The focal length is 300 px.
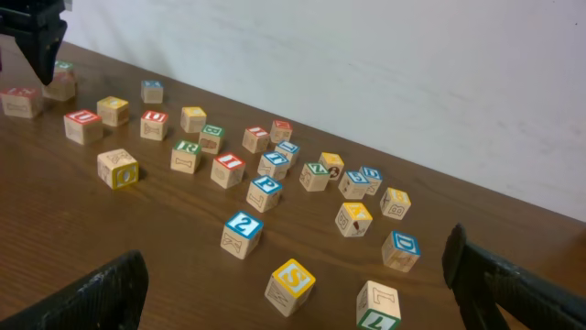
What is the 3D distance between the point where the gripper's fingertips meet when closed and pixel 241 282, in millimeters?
201

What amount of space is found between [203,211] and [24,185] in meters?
0.18

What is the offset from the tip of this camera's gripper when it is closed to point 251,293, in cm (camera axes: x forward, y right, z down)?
(17.4, -3.5, 8.3)

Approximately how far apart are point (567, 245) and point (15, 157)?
820mm

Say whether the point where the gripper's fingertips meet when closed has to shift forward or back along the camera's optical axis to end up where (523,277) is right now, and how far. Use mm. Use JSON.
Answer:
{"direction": "back", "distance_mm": 27}

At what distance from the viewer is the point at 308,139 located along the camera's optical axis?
567 millimetres

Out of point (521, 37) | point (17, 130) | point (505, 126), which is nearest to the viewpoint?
point (17, 130)

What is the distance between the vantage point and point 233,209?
13.85 inches

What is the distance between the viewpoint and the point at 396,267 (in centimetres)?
34.5

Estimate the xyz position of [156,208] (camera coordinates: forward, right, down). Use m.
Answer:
(0.320, -0.145, 0.048)

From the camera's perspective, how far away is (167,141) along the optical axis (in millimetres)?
429

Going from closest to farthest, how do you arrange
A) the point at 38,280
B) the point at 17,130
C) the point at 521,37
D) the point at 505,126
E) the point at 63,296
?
the point at 63,296
the point at 38,280
the point at 17,130
the point at 521,37
the point at 505,126

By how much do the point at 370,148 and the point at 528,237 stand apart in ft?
1.01

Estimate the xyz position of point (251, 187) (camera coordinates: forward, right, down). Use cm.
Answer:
(35.6, -4.6, 2.8)

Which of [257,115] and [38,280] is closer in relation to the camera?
[38,280]

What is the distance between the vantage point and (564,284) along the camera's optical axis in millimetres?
416

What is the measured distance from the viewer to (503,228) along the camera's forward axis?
499 mm

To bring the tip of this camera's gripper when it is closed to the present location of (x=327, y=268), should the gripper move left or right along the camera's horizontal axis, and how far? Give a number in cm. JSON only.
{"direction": "right", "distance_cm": 4.0}

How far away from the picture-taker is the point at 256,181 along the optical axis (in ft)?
1.17

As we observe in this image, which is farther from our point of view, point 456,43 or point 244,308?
point 456,43

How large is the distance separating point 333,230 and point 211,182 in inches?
6.57

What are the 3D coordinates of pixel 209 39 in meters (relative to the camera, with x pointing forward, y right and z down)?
(0.578, -0.158, -0.241)

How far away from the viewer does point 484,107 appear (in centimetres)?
53.9

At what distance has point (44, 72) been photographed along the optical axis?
34.8 cm

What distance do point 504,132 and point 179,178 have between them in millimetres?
576

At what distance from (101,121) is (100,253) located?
0.640 ft

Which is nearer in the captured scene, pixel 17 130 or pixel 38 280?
pixel 38 280
